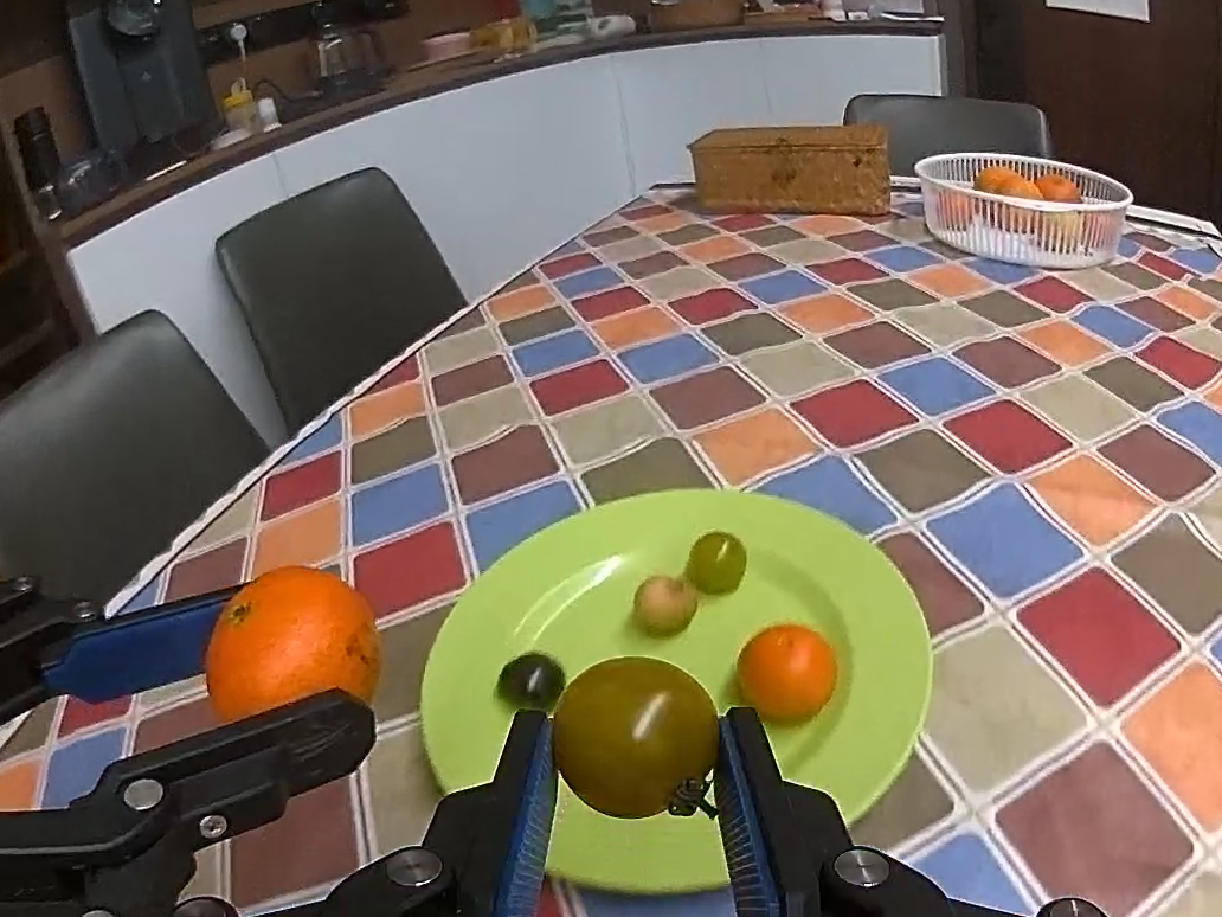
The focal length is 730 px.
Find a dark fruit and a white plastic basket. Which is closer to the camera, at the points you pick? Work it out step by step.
Dark fruit: at (634, 730), depth ≈ 11.3 cm
White plastic basket: at (1035, 232), depth ≈ 62.2 cm
Depths: 11.3 < 62.2
Closer: dark fruit
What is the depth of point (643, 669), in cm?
12.2
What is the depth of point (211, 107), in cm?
111.0
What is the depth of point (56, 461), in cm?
66.8
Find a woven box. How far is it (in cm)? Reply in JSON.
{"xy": [831, 168], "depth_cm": 80.7}
